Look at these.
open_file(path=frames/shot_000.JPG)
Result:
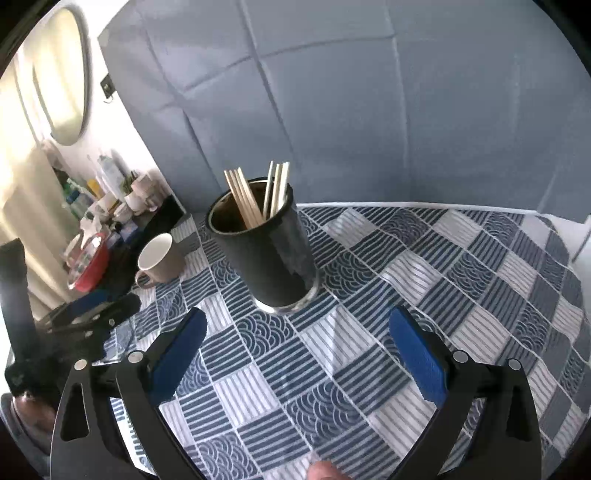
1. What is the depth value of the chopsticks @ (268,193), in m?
0.280m
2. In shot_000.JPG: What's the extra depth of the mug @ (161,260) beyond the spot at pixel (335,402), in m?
0.164m
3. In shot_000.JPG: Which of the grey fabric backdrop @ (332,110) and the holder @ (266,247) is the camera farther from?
the grey fabric backdrop
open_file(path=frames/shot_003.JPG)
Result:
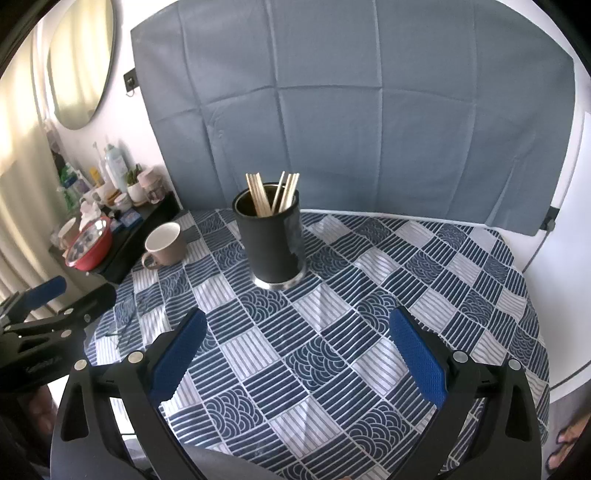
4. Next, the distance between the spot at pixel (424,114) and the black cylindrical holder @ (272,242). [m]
0.390m
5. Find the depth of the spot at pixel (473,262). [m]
0.404m
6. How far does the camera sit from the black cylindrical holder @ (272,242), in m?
0.349m
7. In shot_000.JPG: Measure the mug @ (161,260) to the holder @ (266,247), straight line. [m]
0.274m
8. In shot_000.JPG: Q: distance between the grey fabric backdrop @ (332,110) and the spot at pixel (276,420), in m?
0.444m
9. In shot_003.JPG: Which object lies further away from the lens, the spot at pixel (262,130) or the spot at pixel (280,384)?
the spot at pixel (262,130)
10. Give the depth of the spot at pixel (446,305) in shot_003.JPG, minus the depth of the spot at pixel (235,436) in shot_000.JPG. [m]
0.136m
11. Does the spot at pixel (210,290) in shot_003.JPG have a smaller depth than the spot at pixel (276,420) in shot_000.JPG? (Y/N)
N
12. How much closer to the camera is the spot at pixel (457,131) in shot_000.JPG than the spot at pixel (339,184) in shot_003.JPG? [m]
0.252m
